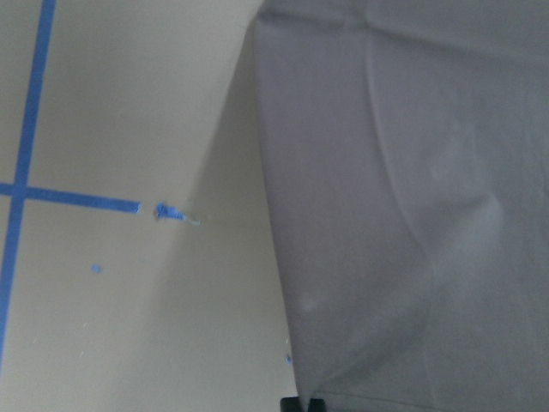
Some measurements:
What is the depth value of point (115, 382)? From the lens, point (115, 382) is about 0.336 meters away.
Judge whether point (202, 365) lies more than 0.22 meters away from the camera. Yes.
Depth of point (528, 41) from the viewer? Measured from the camera, point (528, 41) is 0.349 meters away.
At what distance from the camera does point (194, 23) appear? The range from the camera to point (194, 23) is 0.337 meters.
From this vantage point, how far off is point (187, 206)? Judging by eye, point (187, 206) is 0.340 meters from the camera.
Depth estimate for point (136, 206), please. From the lens, point (136, 206) is about 0.332 meters away.
